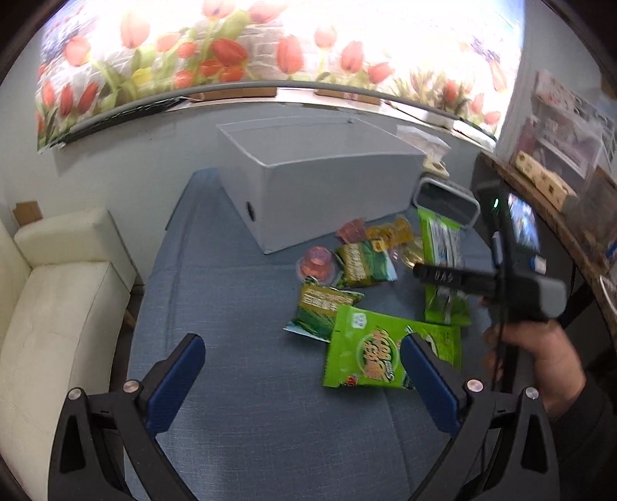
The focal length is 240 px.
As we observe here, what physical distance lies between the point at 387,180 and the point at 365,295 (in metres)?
0.175

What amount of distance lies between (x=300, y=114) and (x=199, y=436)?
61.6 centimetres

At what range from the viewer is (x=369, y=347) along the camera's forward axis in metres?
0.200

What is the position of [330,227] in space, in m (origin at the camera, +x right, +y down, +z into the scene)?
(0.036, -0.053, 0.325)

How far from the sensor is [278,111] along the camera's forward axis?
0.475 metres

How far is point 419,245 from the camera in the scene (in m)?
0.316

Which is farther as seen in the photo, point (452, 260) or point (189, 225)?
point (189, 225)

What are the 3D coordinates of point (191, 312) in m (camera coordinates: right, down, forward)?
(-0.121, 0.050, 0.229)

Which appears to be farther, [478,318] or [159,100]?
[159,100]

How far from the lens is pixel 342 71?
0.404 meters

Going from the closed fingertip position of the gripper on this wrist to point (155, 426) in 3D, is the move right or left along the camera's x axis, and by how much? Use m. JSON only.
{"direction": "left", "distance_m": 0.051}

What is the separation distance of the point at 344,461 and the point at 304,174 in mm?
277

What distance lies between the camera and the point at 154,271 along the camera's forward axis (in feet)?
0.849

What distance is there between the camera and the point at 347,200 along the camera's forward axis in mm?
303

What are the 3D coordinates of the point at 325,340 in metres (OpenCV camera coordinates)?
(0.020, 0.070, 0.217)

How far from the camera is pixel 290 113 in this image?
0.482m

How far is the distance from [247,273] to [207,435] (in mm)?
183

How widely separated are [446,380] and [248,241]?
283 millimetres

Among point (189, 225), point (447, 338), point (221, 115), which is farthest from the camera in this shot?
point (221, 115)

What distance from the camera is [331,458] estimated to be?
14.9cm

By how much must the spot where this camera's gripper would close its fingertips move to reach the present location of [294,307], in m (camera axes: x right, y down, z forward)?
(-0.011, 0.009, 0.119)

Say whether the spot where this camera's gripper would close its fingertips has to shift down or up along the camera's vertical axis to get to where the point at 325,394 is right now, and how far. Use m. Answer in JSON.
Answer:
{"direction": "down", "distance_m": 0.080}

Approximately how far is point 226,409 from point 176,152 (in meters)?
0.593

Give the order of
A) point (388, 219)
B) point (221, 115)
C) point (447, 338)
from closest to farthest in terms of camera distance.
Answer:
point (447, 338) → point (388, 219) → point (221, 115)

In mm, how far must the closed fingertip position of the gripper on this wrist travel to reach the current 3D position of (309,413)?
104

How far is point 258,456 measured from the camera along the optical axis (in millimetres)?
145
